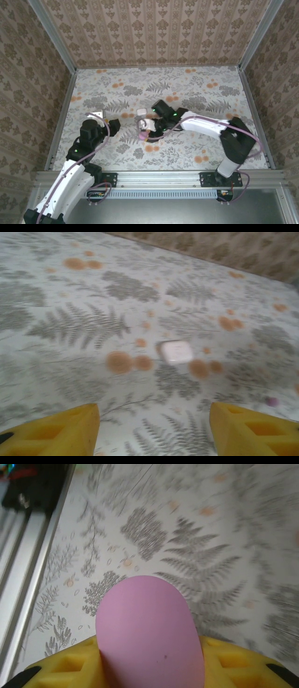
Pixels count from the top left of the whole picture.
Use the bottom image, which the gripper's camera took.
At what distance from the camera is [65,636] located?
0.20 m

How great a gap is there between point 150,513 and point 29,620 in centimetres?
19.3

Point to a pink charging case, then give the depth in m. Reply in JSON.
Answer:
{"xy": [148, 623], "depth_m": 0.072}

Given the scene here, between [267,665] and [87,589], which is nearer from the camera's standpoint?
[267,665]

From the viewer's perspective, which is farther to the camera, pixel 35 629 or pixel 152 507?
pixel 152 507

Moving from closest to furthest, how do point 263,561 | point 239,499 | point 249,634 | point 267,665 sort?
1. point 267,665
2. point 249,634
3. point 263,561
4. point 239,499

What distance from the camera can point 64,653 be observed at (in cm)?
7.2

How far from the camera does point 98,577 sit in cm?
21.5

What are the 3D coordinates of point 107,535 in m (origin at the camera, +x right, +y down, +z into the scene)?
(-0.055, -0.051, 0.231)

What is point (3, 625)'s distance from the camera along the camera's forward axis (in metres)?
0.20

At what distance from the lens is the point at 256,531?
0.22m

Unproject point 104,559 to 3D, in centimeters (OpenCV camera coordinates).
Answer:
(-5.6, -2.0, 22.2)

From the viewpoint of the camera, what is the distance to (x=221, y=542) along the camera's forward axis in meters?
0.22

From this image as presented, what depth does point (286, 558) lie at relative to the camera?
0.21 meters

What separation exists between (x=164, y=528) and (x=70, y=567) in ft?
0.41

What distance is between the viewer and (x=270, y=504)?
0.768ft

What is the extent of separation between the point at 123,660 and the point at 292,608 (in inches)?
8.02
